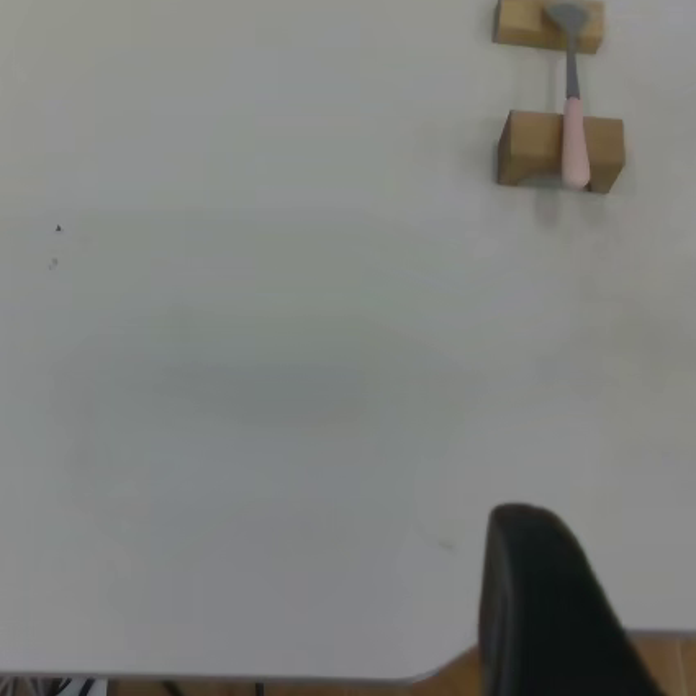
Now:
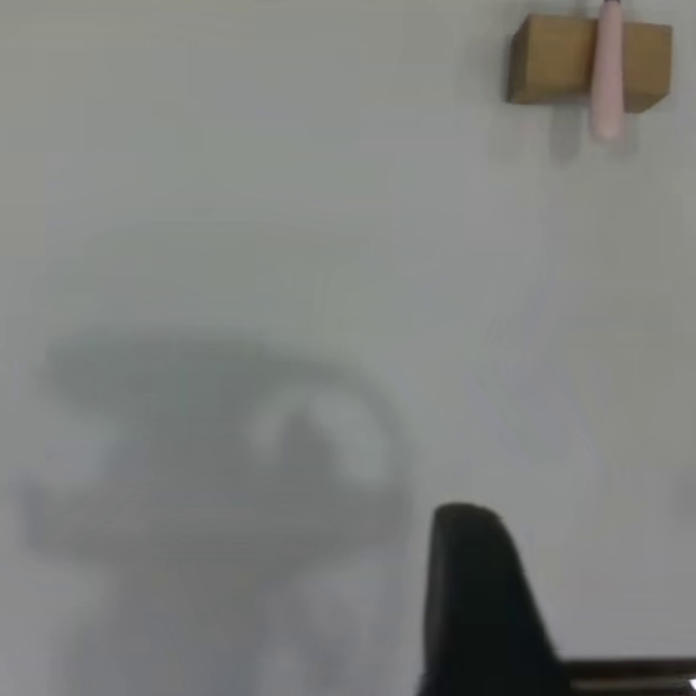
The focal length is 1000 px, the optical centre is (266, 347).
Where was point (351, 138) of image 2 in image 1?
[375, 205]
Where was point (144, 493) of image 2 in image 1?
[198, 465]
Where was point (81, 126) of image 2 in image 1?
[160, 193]
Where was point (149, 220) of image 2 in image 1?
[212, 257]
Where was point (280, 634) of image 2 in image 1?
[318, 592]
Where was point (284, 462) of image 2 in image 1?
[321, 443]
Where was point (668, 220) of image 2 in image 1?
[639, 267]
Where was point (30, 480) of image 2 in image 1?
[98, 451]
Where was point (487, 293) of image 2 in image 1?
[492, 317]
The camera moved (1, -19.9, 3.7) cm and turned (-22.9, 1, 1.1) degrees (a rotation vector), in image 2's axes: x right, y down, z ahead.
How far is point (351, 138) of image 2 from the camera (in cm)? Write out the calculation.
Match in image 1: (375, 205)
Lens distortion: small
With the camera's turn undone = (375, 205) rotated by (22.9, -1, -1.1) degrees = (365, -255)
Shift in y = -255 - 138 = -393 px
Pixels from centre = -255 - 347 = -602 px
Depth = (focal length * move down - pixels from centre * move ahead) / shift = (1000 * (-19.9) - (-602) * 3.7) / (-393) = (-19900 - (-2227.4)) / (-393) = -17672.6 / (-393) = 45.0 cm
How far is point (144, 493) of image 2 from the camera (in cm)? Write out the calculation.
Match in image 1: (198, 465)
Lens distortion: small
With the camera's turn undone = (198, 465) rotated by (22.9, -1, -1.1) degrees = (176, 58)
Shift in y = 58 - 493 = -435 px
Pixels from centre = 58 - 347 = -289 px
Depth = (focal length * move down - pixels from centre * move ahead) / shift = (1000 * (-19.9) - (-289) * 3.7) / (-435) = (-19900 - (-1069.3)) / (-435) = -18830.7 / (-435) = 43.3 cm
